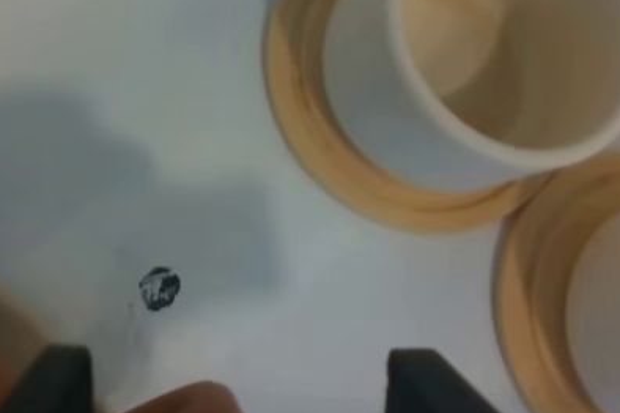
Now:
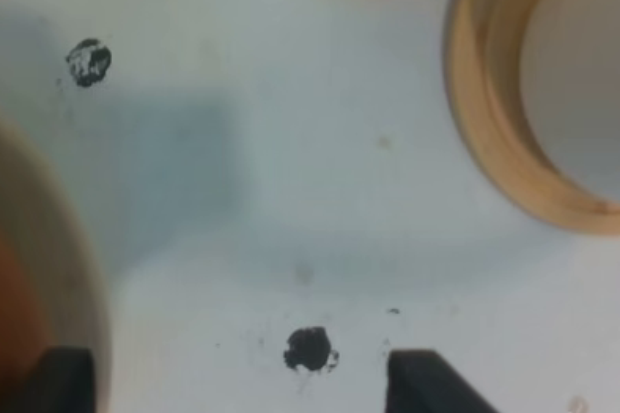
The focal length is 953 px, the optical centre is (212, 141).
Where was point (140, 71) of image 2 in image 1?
[207, 297]
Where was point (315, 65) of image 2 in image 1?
[369, 299]
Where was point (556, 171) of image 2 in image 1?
out of view
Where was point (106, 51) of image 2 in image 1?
[176, 278]
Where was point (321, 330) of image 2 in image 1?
out of view
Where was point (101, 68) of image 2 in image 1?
[170, 294]
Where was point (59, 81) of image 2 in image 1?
[130, 305]
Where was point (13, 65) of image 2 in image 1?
[93, 287]
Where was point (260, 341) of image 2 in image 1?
out of view
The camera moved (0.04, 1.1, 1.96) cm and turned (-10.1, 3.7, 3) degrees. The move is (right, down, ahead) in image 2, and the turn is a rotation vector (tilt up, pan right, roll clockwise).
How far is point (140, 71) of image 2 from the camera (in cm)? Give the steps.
Same point in image 1: (207, 297)
Lens distortion: small
With the camera's turn undone = (207, 297) rotated by (10.1, -3.7, -3) degrees = (149, 129)
Disparity in y = 129 - 71 = 58 px
Pixels from centre = 129 - 141 = -12 px
Depth = (focal length * move down - pixels from centre * move ahead) / disparity = (953 * 1.1 - (-12) * 1.96) / 58 = (1048.3 - (-23.52)) / 58 = 1071.82 / 58 = 18.5 cm
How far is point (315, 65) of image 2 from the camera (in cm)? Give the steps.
Same point in image 1: (369, 299)
Lens distortion: small
With the camera's turn undone = (369, 299) rotated by (10.1, -3.7, -3) degrees = (308, 122)
Disparity in y = 122 - 65 = 57 px
Pixels from centre = 122 - 141 = -19 px
Depth = (focal length * move down - pixels from centre * move ahead) / disparity = (953 * 1.1 - (-19) * 1.96) / 57 = (1048.3 - (-37.24)) / 57 = 1085.54 / 57 = 19.0 cm
